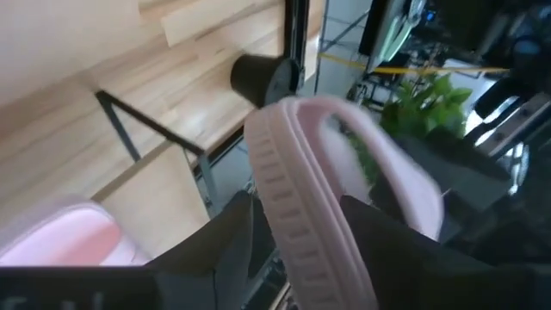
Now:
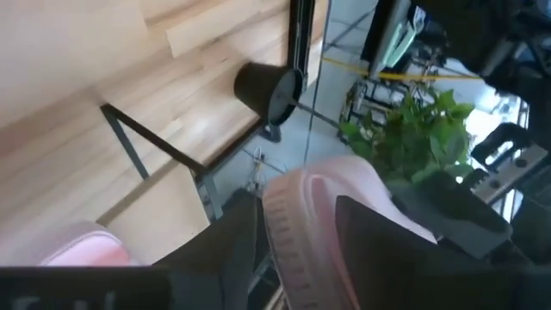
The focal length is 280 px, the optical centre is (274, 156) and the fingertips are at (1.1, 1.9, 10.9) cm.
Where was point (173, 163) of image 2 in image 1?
[167, 143]
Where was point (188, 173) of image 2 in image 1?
[184, 157]
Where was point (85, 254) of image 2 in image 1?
[75, 227]
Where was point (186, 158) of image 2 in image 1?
[180, 140]
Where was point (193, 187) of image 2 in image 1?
[189, 174]
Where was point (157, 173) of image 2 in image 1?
[151, 154]
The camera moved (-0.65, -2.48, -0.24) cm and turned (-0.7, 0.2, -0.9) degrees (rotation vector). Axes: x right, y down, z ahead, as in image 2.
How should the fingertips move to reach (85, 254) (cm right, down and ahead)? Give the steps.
In image 1: (75, 227)
Lens distortion: small
Corrected for the turn = (75, 227) rotated by (0.7, -0.2, 0.9) degrees = (73, 220)
Parallax in y = 220 - 254 = -34 px
Pixels from centre = 220 - 156 = 64 px
Depth = (focal length * move down - pixels from centre * move ahead) / parallax = (280 * (-2.48) - 64 * (-0.24)) / (-34) = (-694.4 - (-15.36)) / (-34) = -679.04 / (-34) = 20.0 cm
Right of the camera ~ -13.7 cm
Down from the camera ~ 7.1 cm
From the fingertips = (right, down, depth) - fingertips = (-13.7, 7.1, 20.0) - (1.1, 1.9, 10.9) = (-14.8, 5.2, 9.1) cm
Between the fingers? no
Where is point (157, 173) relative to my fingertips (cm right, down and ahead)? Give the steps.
In image 1: (151, 154)
Lens distortion: small
Corrected for the turn = (151, 154) rotated by (0.7, -0.2, 0.9) degrees = (150, 149)
Parallax in y = 149 - 173 = -24 px
Pixels from centre = 149 - 156 = -7 px
Depth = (focal length * move down - pixels from centre * move ahead) / parallax = (280 * (-2.48) - (-7) * (-0.24)) / (-24) = (-694.4 - 1.68) / (-24) = -696.08 / (-24) = 29.0 cm
Right of the camera = (x - centre x) * depth / focal length = (157 - 274) * 29.0 / 280 = -12.1 cm
Down from the camera = (y - centre y) * depth / focal length = (173 - 156) * 29.0 / 280 = 1.8 cm
From the fingertips = (right, down, depth) - fingertips = (-12.1, 1.8, 29.0) - (1.1, 1.9, 10.9) = (-13.2, -0.1, 18.1) cm
Between the fingers? no
